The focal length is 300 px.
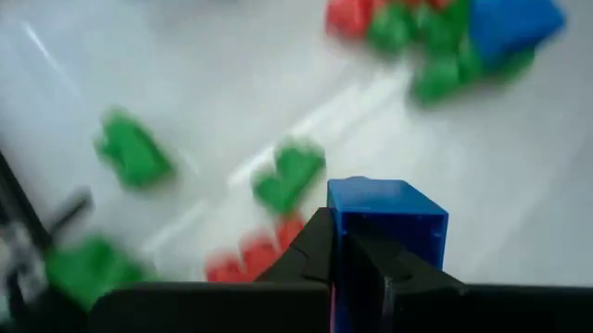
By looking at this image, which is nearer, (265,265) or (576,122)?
(265,265)

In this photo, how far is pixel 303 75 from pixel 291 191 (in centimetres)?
13.2

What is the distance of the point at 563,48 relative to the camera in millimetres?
325

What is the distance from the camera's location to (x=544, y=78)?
31.5cm

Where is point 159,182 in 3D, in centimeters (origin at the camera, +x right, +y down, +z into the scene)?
(-13.0, 1.2, 27.8)

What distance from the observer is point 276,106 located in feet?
0.984

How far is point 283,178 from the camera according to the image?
0.249 meters

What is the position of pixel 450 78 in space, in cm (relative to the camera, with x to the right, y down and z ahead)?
(14.2, -8.5, 27.8)

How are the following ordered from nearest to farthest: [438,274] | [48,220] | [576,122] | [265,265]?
[438,274] → [265,265] → [48,220] → [576,122]

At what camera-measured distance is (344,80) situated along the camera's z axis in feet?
1.014

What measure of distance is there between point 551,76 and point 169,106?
400 millimetres

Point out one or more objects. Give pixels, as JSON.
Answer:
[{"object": "blue block", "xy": [384, 217]}]

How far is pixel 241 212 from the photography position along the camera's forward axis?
0.897 feet

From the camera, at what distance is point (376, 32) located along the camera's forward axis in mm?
289

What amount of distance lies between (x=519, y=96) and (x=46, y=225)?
18.69 inches

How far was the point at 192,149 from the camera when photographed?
28.7 centimetres

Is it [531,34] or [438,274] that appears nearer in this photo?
[438,274]

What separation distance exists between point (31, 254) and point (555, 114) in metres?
0.503
